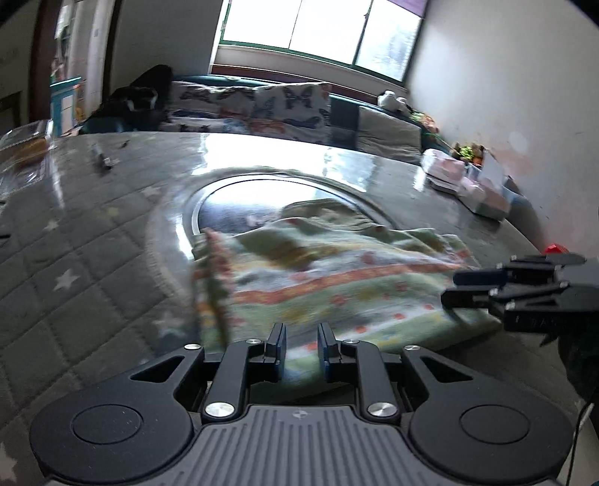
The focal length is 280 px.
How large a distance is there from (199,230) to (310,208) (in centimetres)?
13.3

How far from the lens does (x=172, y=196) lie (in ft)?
0.977

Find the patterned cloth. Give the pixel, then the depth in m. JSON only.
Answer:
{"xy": [337, 283], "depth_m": 0.213}

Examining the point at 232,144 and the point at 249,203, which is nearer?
the point at 249,203

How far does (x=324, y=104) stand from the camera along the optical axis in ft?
5.817

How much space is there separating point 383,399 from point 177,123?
1803 millimetres

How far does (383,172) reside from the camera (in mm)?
563

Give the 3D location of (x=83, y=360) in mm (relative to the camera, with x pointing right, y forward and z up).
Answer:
(-140, 128, -63)

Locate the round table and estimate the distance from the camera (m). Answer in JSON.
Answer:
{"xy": [93, 261], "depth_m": 0.191}

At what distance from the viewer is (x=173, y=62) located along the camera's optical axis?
4.771 feet

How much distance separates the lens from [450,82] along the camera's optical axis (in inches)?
78.01

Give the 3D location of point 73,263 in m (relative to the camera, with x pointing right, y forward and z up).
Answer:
(-0.199, 0.182, -0.001)

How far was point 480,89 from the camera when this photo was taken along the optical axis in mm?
1669

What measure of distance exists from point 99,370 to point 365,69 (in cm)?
326.2

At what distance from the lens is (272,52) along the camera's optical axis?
2.052 m

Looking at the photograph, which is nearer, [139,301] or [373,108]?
[139,301]

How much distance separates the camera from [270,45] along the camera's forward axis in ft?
6.901

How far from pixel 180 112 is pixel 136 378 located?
1.877 metres

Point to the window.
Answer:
(318, 26)
